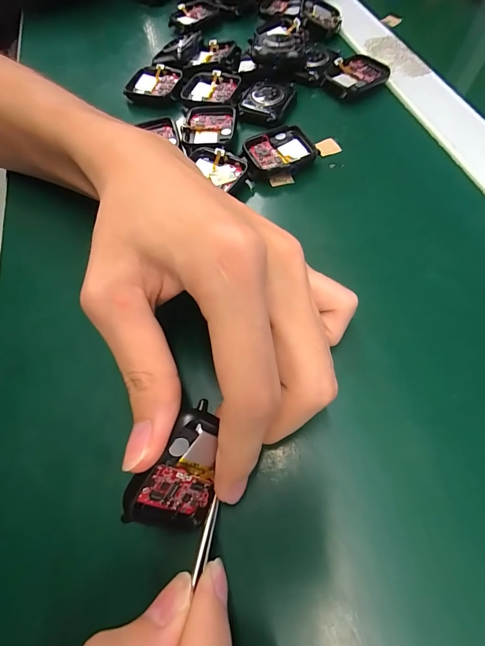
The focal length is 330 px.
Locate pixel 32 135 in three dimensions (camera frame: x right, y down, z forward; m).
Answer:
(-0.112, -0.100, 0.176)

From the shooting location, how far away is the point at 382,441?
0.28 meters

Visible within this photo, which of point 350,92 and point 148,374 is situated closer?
point 148,374

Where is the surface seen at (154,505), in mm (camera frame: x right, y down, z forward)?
(-32, 67, 120)

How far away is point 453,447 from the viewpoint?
253mm

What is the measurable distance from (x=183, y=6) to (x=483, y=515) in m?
0.50

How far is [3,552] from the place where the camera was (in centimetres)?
13.2

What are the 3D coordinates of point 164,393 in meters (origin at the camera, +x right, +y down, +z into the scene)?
(-0.027, 0.025, 0.114)

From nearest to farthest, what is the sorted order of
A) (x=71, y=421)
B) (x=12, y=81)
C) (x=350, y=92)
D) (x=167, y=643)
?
1. (x=167, y=643)
2. (x=71, y=421)
3. (x=12, y=81)
4. (x=350, y=92)

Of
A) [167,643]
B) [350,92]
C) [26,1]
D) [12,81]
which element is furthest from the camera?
[26,1]

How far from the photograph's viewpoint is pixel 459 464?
0.25 meters

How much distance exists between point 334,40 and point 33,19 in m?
0.35

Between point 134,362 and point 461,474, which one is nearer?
point 134,362

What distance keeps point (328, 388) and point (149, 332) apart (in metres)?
0.07

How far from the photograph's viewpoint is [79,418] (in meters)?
0.15

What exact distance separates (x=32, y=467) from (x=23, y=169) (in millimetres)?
191

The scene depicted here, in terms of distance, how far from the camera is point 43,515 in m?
0.14

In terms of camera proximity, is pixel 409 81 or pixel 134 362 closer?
pixel 134 362

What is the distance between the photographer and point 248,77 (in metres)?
0.26

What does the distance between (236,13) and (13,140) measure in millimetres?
266

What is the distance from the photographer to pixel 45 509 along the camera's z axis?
0.457 feet

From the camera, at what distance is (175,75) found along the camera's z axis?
266 millimetres

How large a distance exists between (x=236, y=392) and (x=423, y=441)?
0.23m
